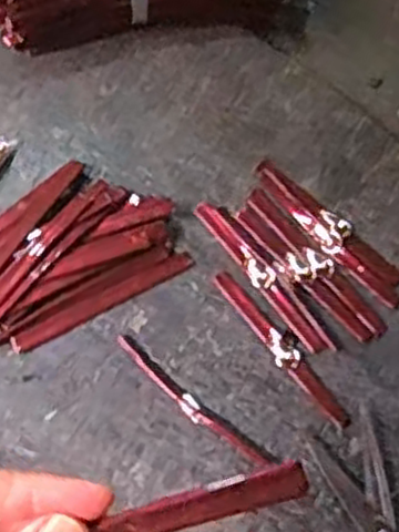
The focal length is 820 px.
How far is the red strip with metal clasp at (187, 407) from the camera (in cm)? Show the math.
Edge pixels: (116, 338), (267, 465)
Physical size ≈ 14.0 cm
Size in pixels = √((267 − 116)² + (465 − 338)²) = 197 px
Depth = focal length × physical size / size in pixels = 820 × 14.0 / 197 = 58.3 cm
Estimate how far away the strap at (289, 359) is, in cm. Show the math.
Edge pixels: (213, 279), (349, 423)
Physical size ≈ 14.6 cm
Size in pixels = √((349 − 213)² + (423 − 279)²) = 198 px
Depth = focal length × physical size / size in pixels = 820 × 14.6 / 198 = 60.5 cm
